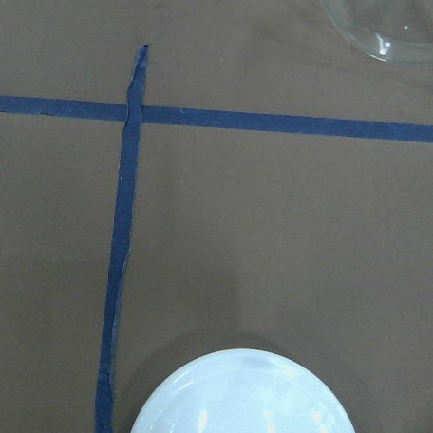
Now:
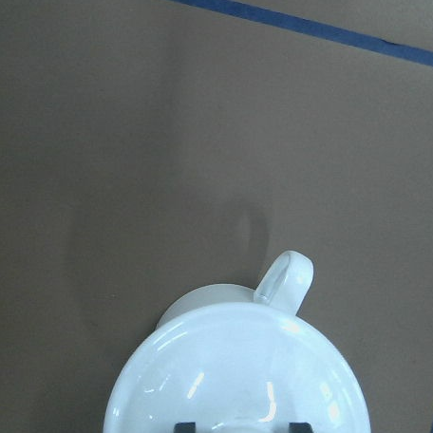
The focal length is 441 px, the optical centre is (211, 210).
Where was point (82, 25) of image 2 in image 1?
[314, 191]
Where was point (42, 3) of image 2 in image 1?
[260, 173]
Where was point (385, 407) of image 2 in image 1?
out of view
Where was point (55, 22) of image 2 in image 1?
[281, 193]
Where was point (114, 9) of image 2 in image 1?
[349, 164]
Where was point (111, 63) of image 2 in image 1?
[360, 231]
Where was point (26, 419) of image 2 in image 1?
out of view
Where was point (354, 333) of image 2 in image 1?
out of view
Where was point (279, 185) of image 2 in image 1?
out of view
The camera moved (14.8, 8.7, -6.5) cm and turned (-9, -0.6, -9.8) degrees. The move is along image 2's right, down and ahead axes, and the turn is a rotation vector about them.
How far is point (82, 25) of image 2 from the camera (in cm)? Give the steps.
Match in image 1: (314, 191)
Lens distortion: small
Corrected for the turn = (314, 191) rotated by (9, 0.6, 9.8) degrees = (328, 140)
Parallax in x = 328 - 82 = 246 px
Pixels from centre = 328 - 211 = 117 px
Depth = (focal length × move right - pixels from centre × move ahead) / parallax = (441 × 14.8 - 117 × (-6.5)) / 246 = (6526.8 - (-760.5)) / 246 = 7287.3 / 246 = 29.6 cm
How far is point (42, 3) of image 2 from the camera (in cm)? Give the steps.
Match in image 1: (260, 173)
Lens distortion: small
Corrected for the turn = (260, 173) rotated by (9, 0.6, 9.8) degrees = (278, 112)
Parallax in x = 278 - 42 = 236 px
Pixels from centre = 278 - 211 = 67 px
Depth = (focal length × move right - pixels from centre × move ahead) / parallax = (441 × 14.8 - 67 × (-6.5)) / 236 = (6526.8 - (-435.5)) / 236 = 6962.3 / 236 = 29.5 cm
